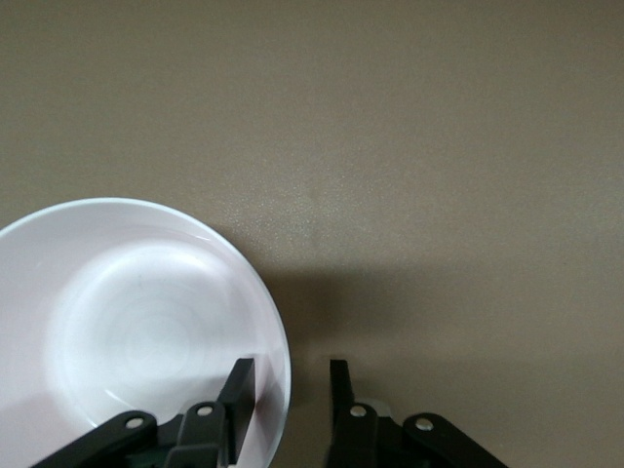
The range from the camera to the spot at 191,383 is 16.4 cm.
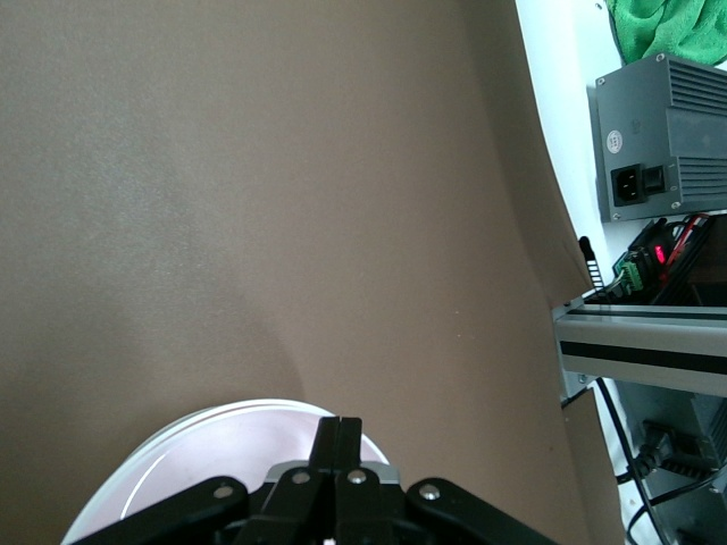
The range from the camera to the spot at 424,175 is 26.1 cm.
